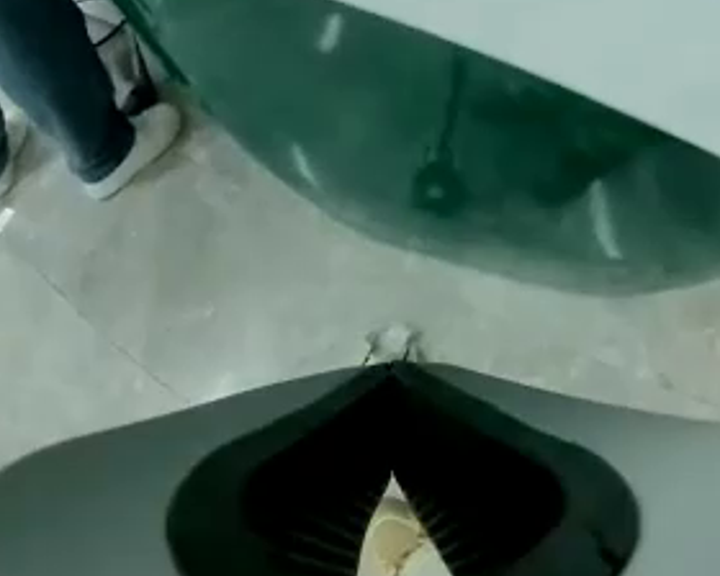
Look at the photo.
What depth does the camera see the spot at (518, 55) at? The camera is 21.4 cm from the spot at (518, 55).
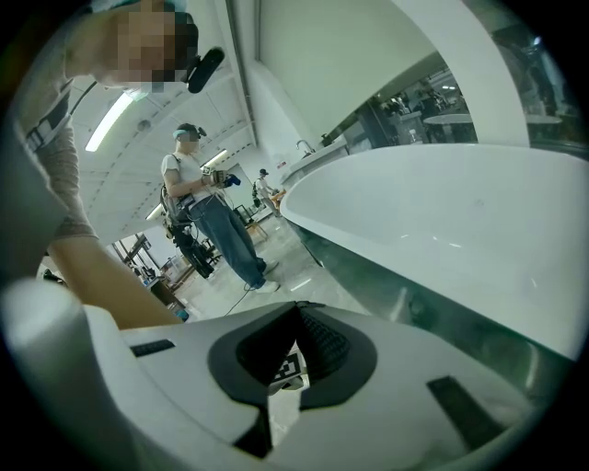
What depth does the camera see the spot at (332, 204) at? The camera is 74.7 cm from the spot at (332, 204).
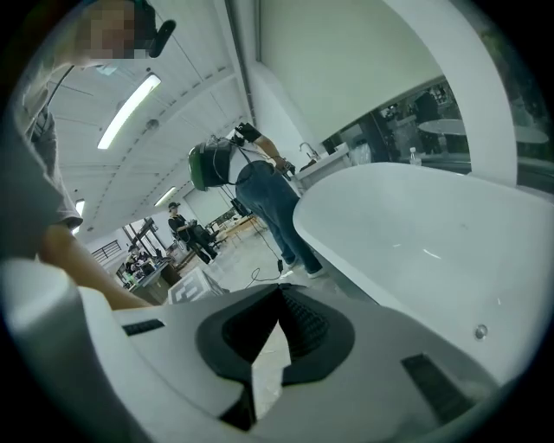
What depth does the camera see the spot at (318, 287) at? The camera is 94.3 cm from the spot at (318, 287).
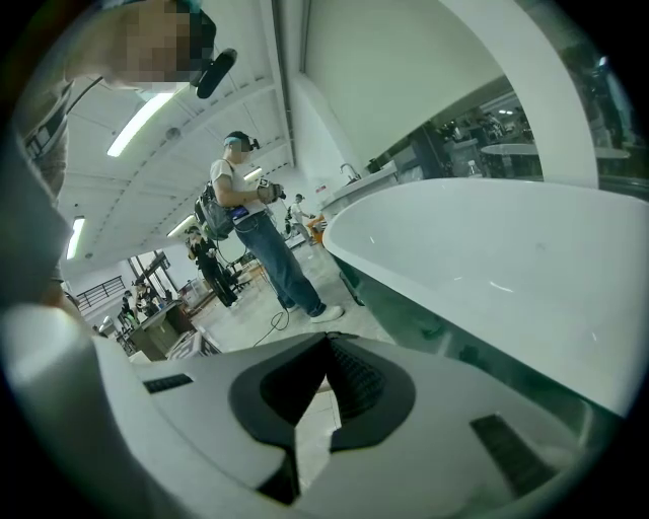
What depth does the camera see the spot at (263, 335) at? The camera is 137.5 cm from the spot at (263, 335).
